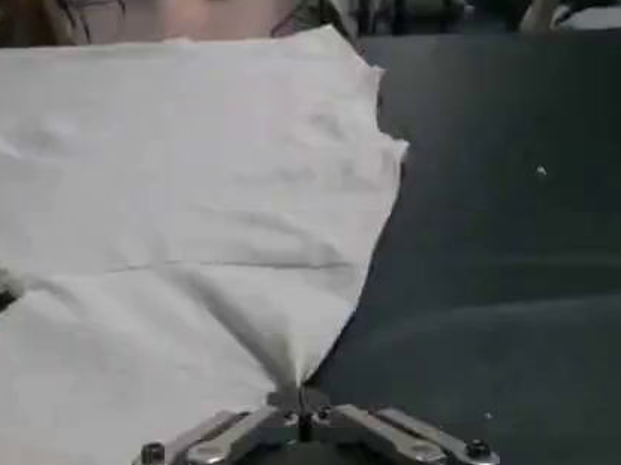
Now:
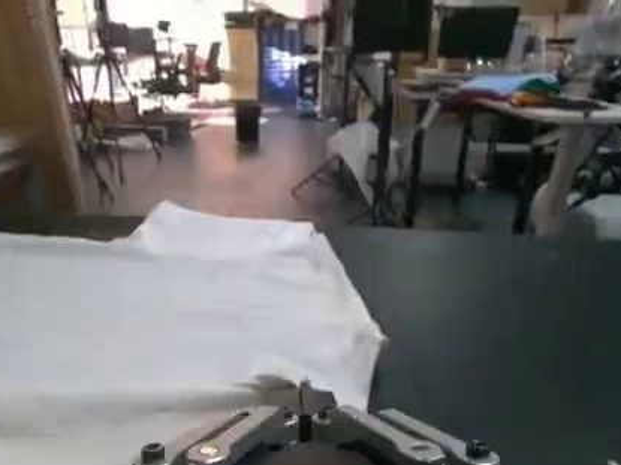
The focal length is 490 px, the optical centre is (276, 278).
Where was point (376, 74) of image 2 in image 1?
out of view
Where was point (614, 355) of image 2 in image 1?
[541, 113]
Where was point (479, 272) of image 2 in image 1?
[448, 67]
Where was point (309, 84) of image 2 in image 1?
out of view
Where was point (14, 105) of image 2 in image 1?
out of view
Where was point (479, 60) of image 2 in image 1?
out of view
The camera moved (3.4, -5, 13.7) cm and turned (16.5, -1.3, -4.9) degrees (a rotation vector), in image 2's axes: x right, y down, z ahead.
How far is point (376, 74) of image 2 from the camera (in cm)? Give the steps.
Match in image 1: out of view, so can't triangulate
Depth by eye ≈ 361.5 cm
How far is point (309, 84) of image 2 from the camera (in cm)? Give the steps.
Match in image 1: out of view, so can't triangulate
Depth by eye ≈ 656.1 cm
